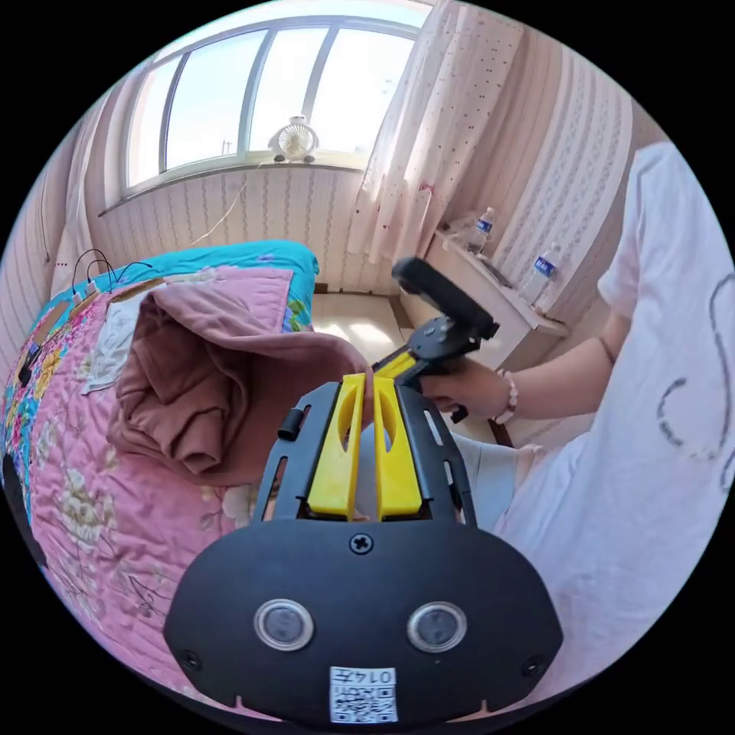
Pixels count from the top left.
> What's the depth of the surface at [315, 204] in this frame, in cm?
107.5 cm
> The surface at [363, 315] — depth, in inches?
62.0 in
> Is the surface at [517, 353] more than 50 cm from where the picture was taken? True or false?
true
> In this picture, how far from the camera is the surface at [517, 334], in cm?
73.4 cm
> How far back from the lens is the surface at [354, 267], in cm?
151.1 cm
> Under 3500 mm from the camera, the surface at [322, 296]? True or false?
true
